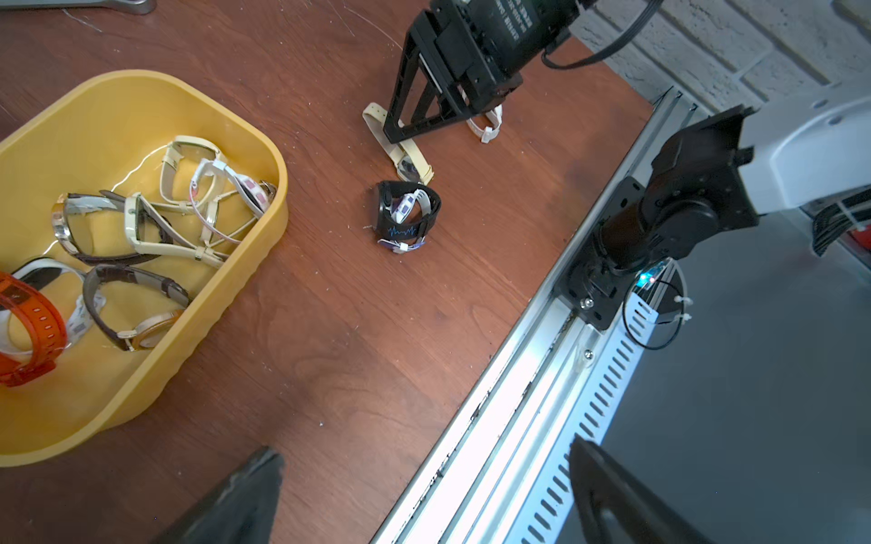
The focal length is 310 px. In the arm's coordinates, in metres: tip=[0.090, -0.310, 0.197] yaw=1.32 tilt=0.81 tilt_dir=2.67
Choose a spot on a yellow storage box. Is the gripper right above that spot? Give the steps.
Yellow storage box: pixel (92, 144)
Where the gripper would land: (385, 405)
Gap right in the picture ≈ -0.240 m
Gap up in the picture ≈ 0.187 m
Picture right, in the arm's axes = (cos(yaw), sin(yaw)) = (cos(1.32), sin(1.32)) = (0.248, 0.969)
Picture up, in the arm's axes = (-sin(yaw), cos(yaw)) = (-0.969, 0.248)
Move = gap right × picture right + gap up × picture up = -0.240 × (0.248, 0.969) + 0.187 × (-0.969, 0.248) = (-0.241, -0.186) m
New position = tip + move = (0.090, -0.310) + (-0.241, -0.186) = (-0.151, -0.496) m
Distance to move = √((-0.241)² + (-0.186)²) = 0.304 m
Lined up (within 0.02 m)? 0.304 ≥ 0.02, so no
